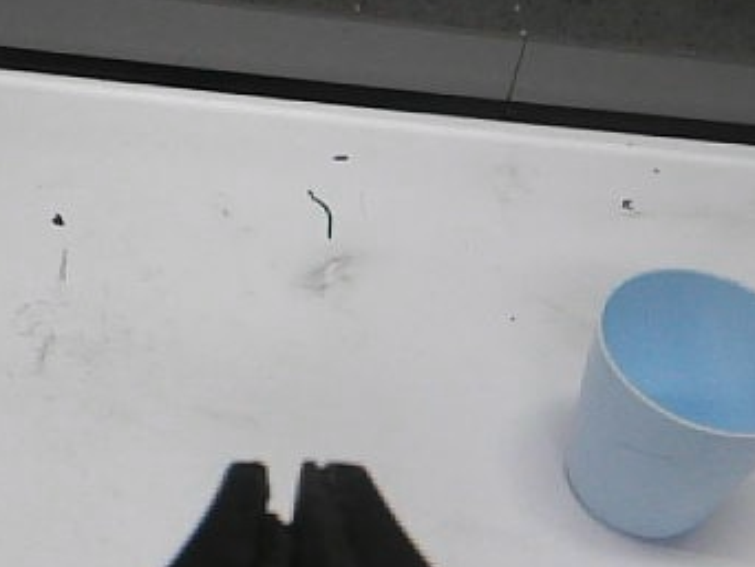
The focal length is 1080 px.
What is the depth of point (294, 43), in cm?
56.9
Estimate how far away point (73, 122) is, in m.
0.556
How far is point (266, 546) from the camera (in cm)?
10.5
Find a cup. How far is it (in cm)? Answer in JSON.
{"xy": [700, 376], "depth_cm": 42.8}
